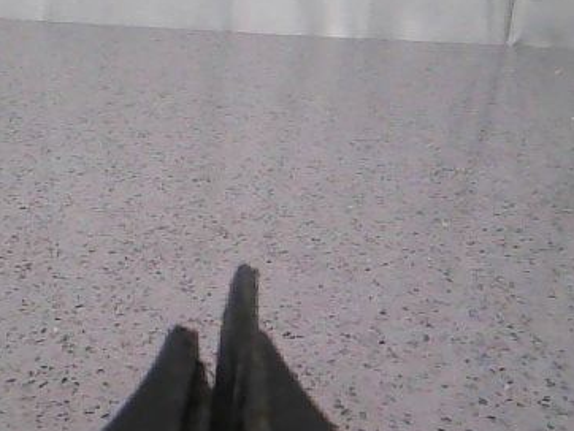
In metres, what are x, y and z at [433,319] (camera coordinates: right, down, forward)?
(0.054, 0.038, 0.292)

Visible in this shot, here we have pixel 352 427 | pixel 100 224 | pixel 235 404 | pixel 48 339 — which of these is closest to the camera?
pixel 235 404

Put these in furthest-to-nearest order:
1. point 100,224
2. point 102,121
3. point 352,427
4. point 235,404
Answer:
point 102,121, point 100,224, point 352,427, point 235,404

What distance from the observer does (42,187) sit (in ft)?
1.230

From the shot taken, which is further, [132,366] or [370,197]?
[370,197]

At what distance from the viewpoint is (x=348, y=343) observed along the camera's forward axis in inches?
10.79

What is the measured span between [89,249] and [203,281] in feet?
0.178

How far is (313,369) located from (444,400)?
0.042 meters

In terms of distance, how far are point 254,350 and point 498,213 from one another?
29.8cm

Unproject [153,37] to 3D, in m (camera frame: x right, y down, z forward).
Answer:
(-0.121, -0.161, 0.694)

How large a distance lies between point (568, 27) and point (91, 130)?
19.12 inches

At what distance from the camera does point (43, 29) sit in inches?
27.32

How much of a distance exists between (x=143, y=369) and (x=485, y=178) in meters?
0.238

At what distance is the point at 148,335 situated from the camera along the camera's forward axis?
26.9 cm

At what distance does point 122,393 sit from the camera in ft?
0.811

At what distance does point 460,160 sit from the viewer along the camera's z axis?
17.67 inches

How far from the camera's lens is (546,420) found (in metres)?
0.246

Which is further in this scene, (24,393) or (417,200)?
(417,200)

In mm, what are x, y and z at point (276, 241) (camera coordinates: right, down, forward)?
(-5, 11, 340)

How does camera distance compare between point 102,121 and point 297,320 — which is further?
point 102,121

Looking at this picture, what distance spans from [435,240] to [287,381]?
10.22 inches

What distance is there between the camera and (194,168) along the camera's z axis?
41.2 cm

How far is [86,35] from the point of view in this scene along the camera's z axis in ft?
2.248
